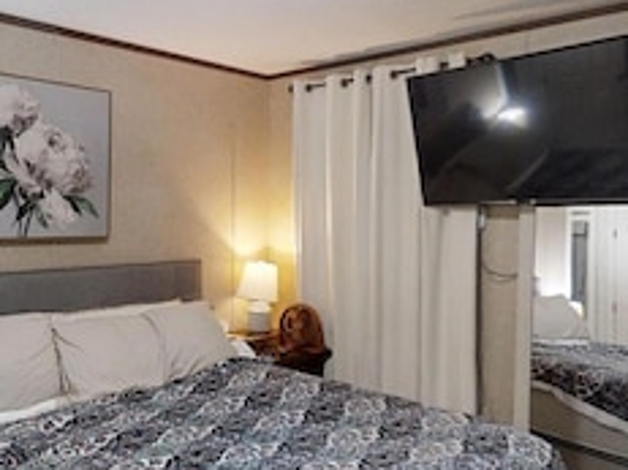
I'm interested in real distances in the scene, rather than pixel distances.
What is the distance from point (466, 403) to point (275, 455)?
1.59 metres

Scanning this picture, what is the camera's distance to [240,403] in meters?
2.66

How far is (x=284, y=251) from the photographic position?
4371 mm

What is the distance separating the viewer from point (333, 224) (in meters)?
3.99

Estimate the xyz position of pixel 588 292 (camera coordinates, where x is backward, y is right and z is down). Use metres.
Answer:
(-3.12, 1.16, 0.24)

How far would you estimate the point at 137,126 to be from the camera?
3604 millimetres

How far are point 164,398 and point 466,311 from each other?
1.56m

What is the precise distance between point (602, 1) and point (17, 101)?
8.65ft

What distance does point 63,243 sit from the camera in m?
3.27

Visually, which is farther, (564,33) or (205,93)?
(205,93)

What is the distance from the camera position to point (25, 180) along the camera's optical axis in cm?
310

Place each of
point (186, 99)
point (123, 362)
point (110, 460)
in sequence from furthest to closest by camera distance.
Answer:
1. point (186, 99)
2. point (123, 362)
3. point (110, 460)

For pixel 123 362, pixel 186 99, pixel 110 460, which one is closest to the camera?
pixel 110 460

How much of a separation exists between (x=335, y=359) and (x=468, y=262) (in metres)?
1.02

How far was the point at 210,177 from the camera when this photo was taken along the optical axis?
403cm

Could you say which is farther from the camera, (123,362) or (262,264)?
(262,264)

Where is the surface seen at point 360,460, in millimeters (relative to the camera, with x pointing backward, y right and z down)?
(-2081, 123, 668)

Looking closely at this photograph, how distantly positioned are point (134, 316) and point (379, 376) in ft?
4.74

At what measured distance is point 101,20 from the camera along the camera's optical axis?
3081 mm

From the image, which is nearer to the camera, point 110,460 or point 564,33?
point 110,460

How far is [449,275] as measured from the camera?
3.54m

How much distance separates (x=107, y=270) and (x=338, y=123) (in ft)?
5.10

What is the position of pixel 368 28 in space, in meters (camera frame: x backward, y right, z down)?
(-3.35, 0.25, -1.01)
